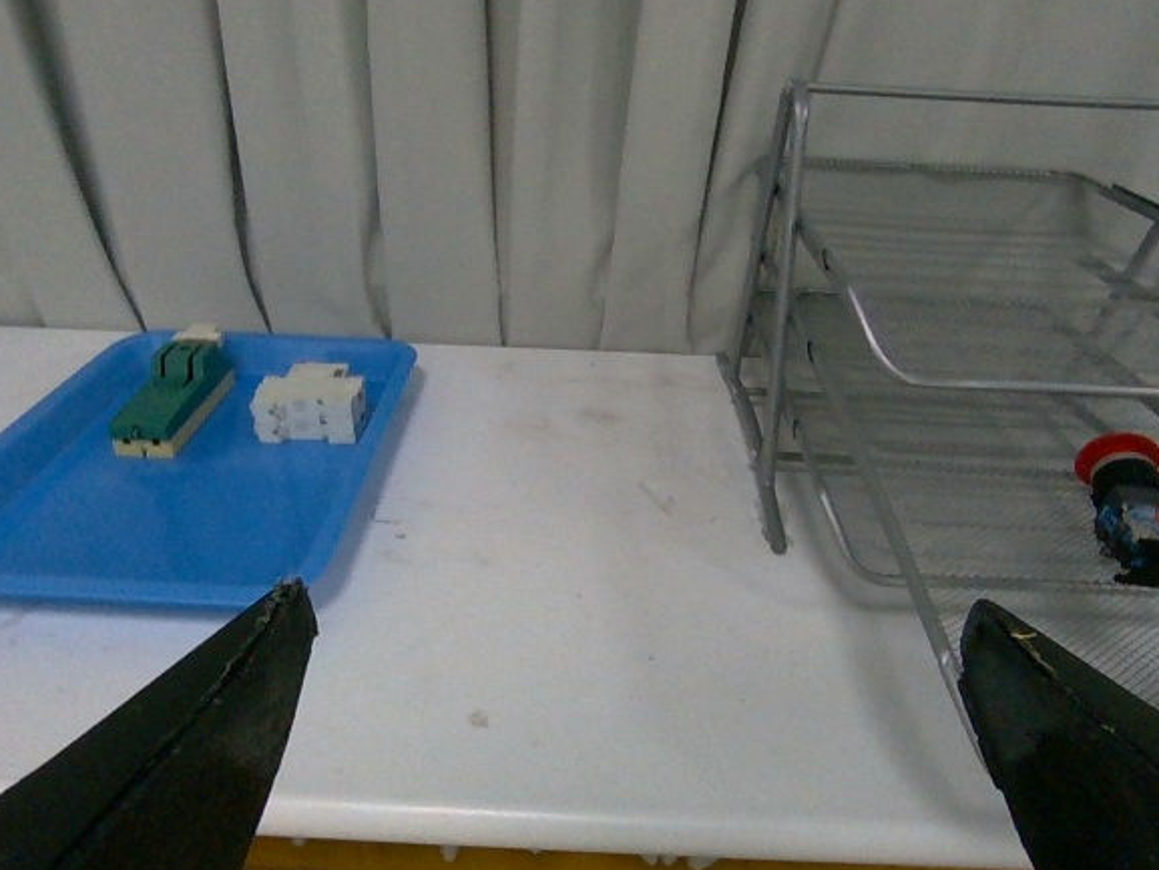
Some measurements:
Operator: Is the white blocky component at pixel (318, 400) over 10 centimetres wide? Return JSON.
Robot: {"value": false}
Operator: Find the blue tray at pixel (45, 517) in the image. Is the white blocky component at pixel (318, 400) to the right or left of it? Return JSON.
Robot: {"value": "right"}
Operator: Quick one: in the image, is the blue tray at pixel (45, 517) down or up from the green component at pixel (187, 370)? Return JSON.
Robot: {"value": "down"}
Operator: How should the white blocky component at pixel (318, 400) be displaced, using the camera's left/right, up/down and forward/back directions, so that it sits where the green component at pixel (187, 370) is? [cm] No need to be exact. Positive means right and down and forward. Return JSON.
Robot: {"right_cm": -11, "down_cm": -2, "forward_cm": 3}
